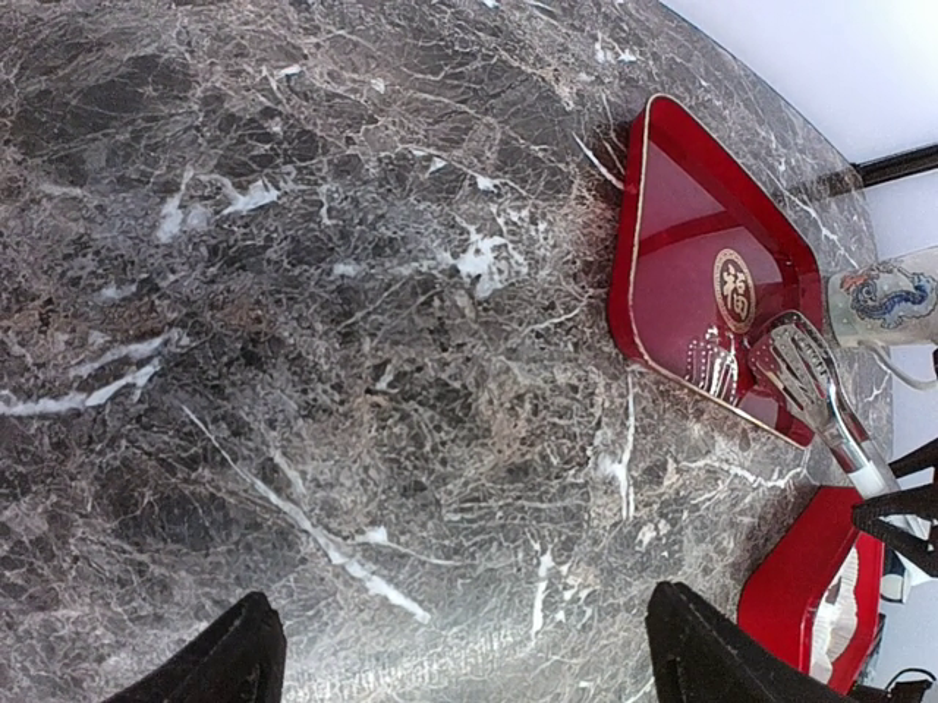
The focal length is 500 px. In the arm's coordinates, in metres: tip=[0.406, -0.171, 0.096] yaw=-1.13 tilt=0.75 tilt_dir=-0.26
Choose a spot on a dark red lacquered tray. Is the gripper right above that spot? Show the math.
Dark red lacquered tray: at (711, 259)
Going straight down, the gripper lands at: (345, 540)
Gap right in the picture ≈ 0.222 m
Gap up in the picture ≈ 0.133 m
Picture right, in the arm's axes = (cos(yaw), sin(yaw)) = (cos(-1.13), sin(-1.13)) = (0.427, -0.904)
Picture up, in the arm's axes = (-sin(yaw), cos(yaw)) = (0.904, 0.427)
Move = gap right × picture right + gap up × picture up = 0.222 × (0.427, -0.904) + 0.133 × (0.904, 0.427) = (0.215, -0.144) m
Goal = tip + move = (0.406, -0.171) + (0.215, -0.144) = (0.621, -0.315) m
Length of the move = √(0.215² + (-0.144)²) = 0.259 m
Lined up (within 0.02 m)? 0.259 ≥ 0.02, so no
